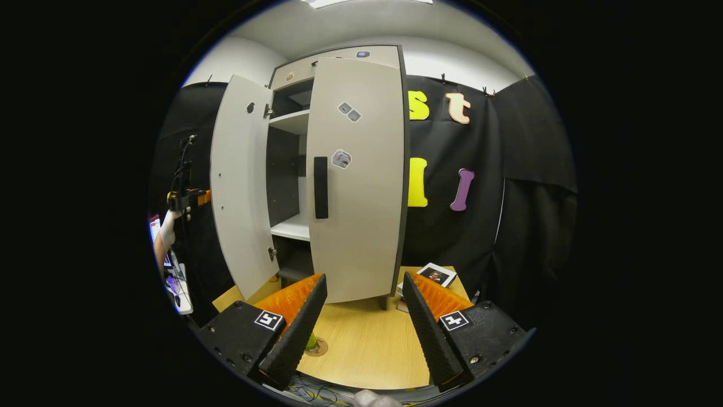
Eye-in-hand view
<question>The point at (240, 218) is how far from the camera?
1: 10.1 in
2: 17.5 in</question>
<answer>2</answer>
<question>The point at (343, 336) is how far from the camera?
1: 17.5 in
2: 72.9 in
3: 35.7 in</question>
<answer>1</answer>
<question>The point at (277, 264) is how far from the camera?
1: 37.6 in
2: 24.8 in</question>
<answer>2</answer>
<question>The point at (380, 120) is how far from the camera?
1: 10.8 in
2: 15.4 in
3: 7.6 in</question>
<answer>2</answer>
